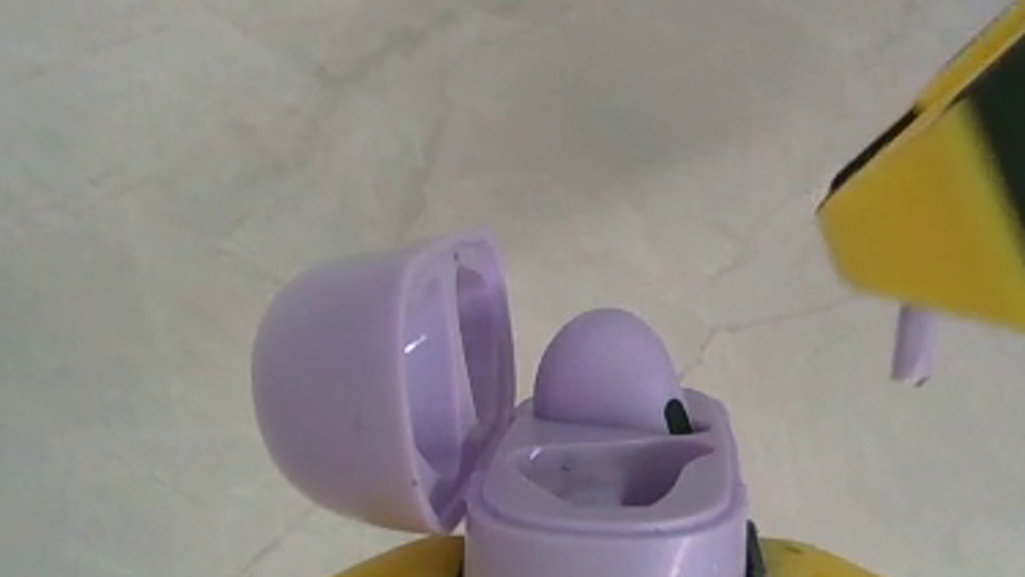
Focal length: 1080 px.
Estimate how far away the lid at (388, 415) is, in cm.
7.8
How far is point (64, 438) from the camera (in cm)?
21.3
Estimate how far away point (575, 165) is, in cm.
31.3
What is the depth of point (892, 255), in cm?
16.6
